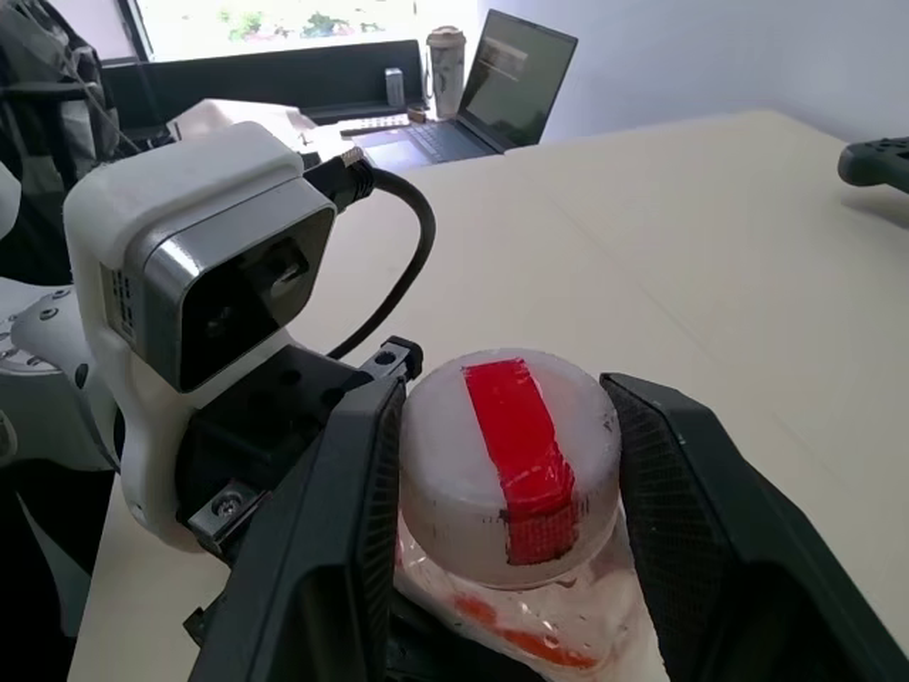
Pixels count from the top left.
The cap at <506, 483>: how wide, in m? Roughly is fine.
0.03 m
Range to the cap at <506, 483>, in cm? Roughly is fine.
8 cm
